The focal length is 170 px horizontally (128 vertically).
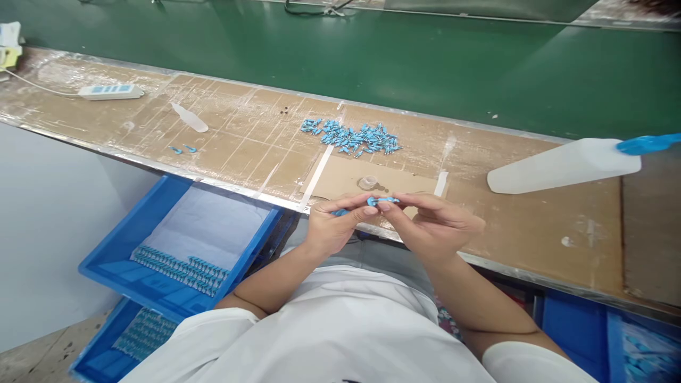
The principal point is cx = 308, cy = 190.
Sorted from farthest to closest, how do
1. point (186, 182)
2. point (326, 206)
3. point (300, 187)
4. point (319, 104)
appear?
point (186, 182) > point (319, 104) > point (300, 187) > point (326, 206)

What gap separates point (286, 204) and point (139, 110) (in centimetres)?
59.8

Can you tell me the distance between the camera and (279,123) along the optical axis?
1.514 ft

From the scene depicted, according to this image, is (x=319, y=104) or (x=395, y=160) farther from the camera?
(x=319, y=104)

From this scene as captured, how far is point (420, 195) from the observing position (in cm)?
17.4

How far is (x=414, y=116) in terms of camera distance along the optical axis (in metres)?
0.434

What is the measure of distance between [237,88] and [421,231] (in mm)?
670

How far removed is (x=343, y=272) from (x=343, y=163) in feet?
1.026

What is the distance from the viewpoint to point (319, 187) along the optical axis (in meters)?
0.381

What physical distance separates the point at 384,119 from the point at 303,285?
21.19 inches

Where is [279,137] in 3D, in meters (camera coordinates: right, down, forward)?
(-0.078, -0.188, 0.445)

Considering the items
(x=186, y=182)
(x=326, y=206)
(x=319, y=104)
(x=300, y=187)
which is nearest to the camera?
(x=326, y=206)

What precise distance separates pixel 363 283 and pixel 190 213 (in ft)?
2.087

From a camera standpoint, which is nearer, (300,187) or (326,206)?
(326,206)

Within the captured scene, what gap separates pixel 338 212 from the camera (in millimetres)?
239

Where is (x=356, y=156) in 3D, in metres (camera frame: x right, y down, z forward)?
(0.119, -0.109, 0.408)

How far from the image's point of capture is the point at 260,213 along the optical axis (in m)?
0.607

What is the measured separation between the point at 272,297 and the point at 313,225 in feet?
0.582

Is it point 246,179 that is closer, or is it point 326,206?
point 326,206

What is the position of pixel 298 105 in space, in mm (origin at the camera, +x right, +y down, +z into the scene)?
(-29, -318, 474)

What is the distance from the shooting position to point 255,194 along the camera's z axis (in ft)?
1.298

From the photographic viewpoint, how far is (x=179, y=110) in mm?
388

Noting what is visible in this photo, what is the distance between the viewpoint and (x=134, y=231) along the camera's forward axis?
55.5cm
